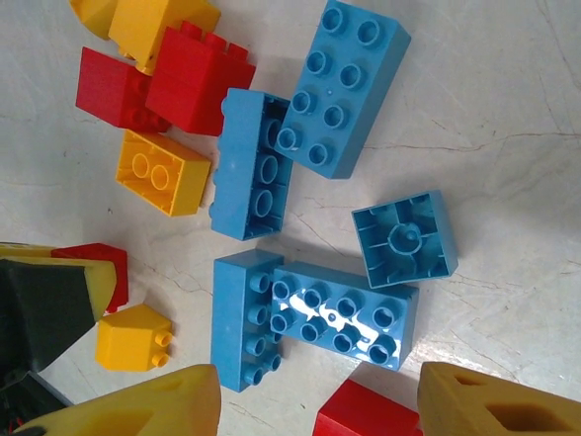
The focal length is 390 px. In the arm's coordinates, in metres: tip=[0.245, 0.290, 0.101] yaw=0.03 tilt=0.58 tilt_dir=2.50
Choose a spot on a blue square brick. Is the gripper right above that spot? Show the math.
Blue square brick: at (405, 234)
Where the gripper would land: (397, 309)
Error right in the image ≈ 0.001 m
Error up in the image ≈ 0.029 m
Image right, in the arm's axes = (cos(yaw), sin(yaw)) = (cos(0.03), sin(0.03)) = (1.000, 0.030)
Image up, in the arm's axes = (-sin(yaw), cos(yaw)) = (-0.030, 1.000)
Move = error right × image right + error up × image up = 0.001 × (1.000, 0.030) + 0.029 × (-0.030, 1.000) = (0.000, 0.029) m
Goal = tip + move = (0.245, 0.290) + (0.000, 0.029) = (0.245, 0.319) m
Length of the move = √(0.000² + 0.029²) = 0.029 m
Lined up (within 0.02 m)? 0.029 ≥ 0.02, so no
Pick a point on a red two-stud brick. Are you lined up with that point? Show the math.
Red two-stud brick: at (199, 66)
Where the gripper would land: (397, 309)
Error right in the image ≈ -0.085 m
Error up in the image ≈ 0.102 m
Image right, in the arm's axes = (cos(yaw), sin(yaw)) = (cos(0.03), sin(0.03)) = (1.000, 0.030)
Image up, in the arm's axes = (-sin(yaw), cos(yaw)) = (-0.030, 1.000)
Move = error right × image right + error up × image up = -0.085 × (1.000, 0.030) + 0.102 × (-0.030, 1.000) = (-0.088, 0.099) m
Goal = tip + move = (0.245, 0.290) + (-0.088, 0.099) = (0.157, 0.389) m
Length of the move = √((-0.088)² + 0.099²) = 0.132 m
Lined up (within 0.02 m)? 0.132 ≥ 0.02, so no
